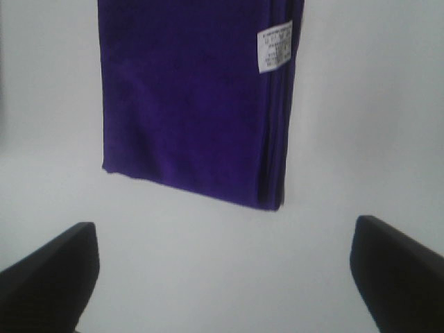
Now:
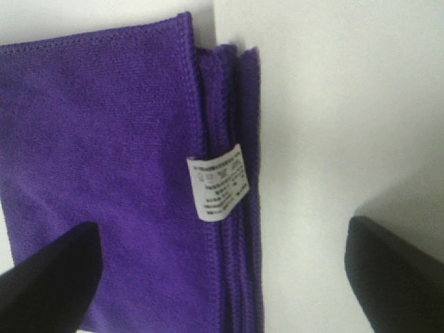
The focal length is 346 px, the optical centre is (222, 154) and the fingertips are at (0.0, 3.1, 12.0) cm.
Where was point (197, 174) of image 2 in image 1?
[264, 39]
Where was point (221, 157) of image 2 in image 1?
[282, 25]
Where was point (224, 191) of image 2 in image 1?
[279, 49]
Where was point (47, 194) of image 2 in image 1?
[144, 76]
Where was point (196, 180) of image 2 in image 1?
[262, 44]
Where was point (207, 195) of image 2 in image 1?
[269, 51]
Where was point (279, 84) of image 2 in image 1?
out of view
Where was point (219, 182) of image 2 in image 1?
[278, 41]
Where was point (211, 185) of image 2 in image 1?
[273, 43]
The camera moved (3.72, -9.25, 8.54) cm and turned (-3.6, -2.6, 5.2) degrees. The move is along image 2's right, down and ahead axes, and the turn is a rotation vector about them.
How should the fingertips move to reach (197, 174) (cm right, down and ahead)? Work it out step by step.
Same point in image 1: (264, 39)
Lens distortion: small
Corrected for the turn = (264, 39) rotated by (3.6, 2.6, -5.2) degrees = (269, 9)
Parallax in y = 9 - 174 = -165 px
Pixels from centre = 9 - 154 = -145 px
Depth = (focal length * move down - pixels from centre * move ahead) / parallax = (346 * (-9.25) - (-145) * 8.54) / (-165) = (-3200.5 - (-1238.3)) / (-165) = -1962.2 / (-165) = 11.9 cm
Right of the camera = (x - centre x) * depth / focal length = (197 - 222) * 11.9 / 346 = -0.9 cm
Down from the camera = (y - centre y) * depth / focal length = (174 - 154) * 11.9 / 346 = 0.7 cm
From the fingertips = (right, down, depth) - fingertips = (-0.9, 0.7, 11.9) - (0.0, 3.1, 12.0) = (-0.9, -2.4, -0.1) cm
Between the fingers? no
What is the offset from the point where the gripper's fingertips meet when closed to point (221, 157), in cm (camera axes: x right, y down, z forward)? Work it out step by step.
Same point in image 1: (282, 25)
Lens distortion: small
Corrected for the turn = (282, 25) rotated by (3.6, 2.6, -5.2) degrees = (287, -7)
Parallax in y = -7 - 157 = -164 px
Pixels from centre = -7 - 154 = -161 px
Depth = (focal length * move down - pixels from centre * move ahead) / parallax = (346 * (-9.25) - (-161) * 8.54) / (-164) = (-3200.5 - (-1374.94)) / (-164) = -1825.56 / (-164) = 11.1 cm
Right of the camera = (x - centre x) * depth / focal length = (221 - 222) * 11.1 / 346 = 0.0 cm
Down from the camera = (y - centre y) * depth / focal length = (157 - 154) * 11.1 / 346 = 0.1 cm
From the fingertips = (right, down, depth) - fingertips = (0.0, 0.1, 11.1) - (0.0, 3.1, 12.0) = (0.0, -3.0, -0.9) cm
Between the fingers? no
